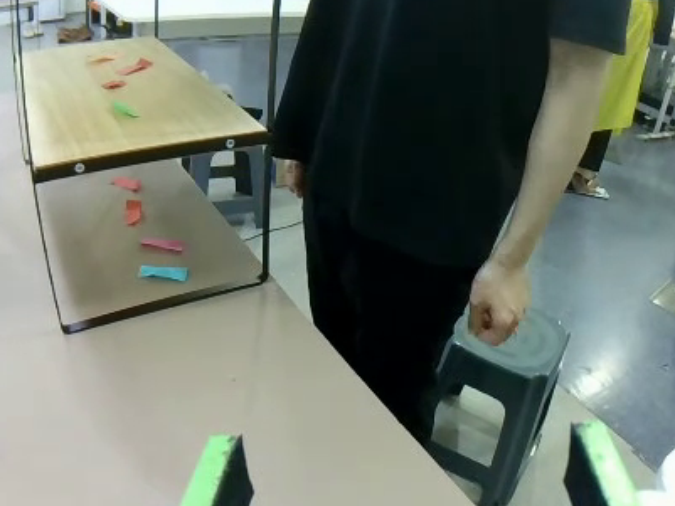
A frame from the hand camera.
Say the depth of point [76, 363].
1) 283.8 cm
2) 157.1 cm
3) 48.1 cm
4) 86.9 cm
3

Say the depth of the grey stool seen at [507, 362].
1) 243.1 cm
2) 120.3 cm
2

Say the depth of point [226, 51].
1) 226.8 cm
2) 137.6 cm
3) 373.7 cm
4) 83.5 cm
3

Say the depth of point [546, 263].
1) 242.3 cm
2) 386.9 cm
1

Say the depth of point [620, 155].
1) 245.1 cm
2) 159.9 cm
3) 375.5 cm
3

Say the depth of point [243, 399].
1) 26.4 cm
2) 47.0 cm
2

